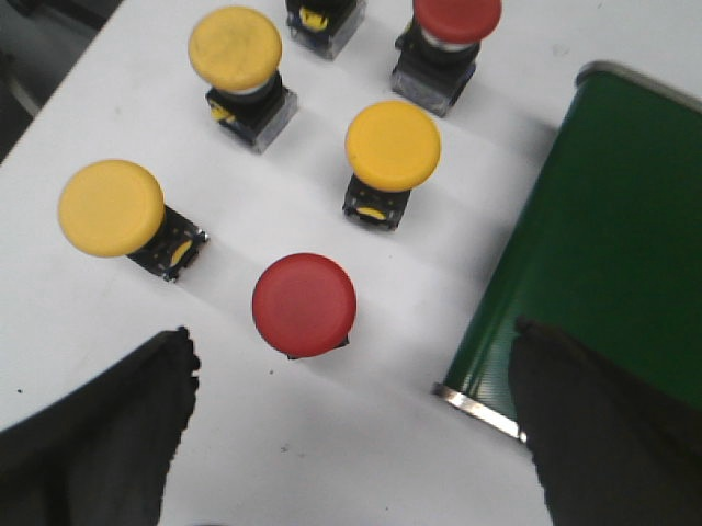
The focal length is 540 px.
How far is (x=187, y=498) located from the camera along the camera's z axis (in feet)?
0.82

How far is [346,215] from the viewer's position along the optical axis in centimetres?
28.2

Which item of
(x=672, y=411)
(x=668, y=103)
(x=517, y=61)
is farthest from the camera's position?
(x=517, y=61)

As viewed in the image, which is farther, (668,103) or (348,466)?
(348,466)

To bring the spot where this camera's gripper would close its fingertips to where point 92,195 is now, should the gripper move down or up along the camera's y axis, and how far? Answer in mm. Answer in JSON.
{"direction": "up", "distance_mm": 50}

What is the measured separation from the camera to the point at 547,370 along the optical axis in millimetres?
99

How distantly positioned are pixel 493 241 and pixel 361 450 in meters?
0.12

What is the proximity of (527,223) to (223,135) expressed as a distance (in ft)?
0.54

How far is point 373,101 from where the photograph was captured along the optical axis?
0.30 metres

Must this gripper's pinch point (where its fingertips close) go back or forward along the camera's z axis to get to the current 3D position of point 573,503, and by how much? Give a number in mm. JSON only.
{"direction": "back", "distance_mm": 25}

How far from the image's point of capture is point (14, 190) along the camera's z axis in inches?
11.02

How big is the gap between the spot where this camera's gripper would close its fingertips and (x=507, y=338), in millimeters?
105

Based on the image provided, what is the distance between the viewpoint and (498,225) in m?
0.28

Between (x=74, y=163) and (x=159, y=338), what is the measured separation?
216 millimetres

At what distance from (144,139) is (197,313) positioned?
0.10m

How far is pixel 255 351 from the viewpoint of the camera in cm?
26.6

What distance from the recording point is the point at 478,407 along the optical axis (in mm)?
195

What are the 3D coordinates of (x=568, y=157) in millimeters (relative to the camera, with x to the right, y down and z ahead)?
(89, -34, 223)

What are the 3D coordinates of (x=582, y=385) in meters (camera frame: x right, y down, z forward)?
(0.037, 0.023, 0.087)

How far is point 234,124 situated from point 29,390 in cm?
16.0

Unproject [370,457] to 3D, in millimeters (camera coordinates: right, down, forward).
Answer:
(9, 103, 257)

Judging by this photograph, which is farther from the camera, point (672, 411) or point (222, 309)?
point (222, 309)

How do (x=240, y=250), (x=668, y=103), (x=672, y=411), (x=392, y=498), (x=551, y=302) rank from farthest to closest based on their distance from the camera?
1. (x=240, y=250)
2. (x=392, y=498)
3. (x=668, y=103)
4. (x=551, y=302)
5. (x=672, y=411)

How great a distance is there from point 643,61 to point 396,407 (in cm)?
23.8

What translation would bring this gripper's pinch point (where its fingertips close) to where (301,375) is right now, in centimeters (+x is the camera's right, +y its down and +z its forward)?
(-2.5, 3.3, 14.8)

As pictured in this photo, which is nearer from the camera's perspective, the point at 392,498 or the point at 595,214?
the point at 595,214

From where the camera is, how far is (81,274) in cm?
27.2
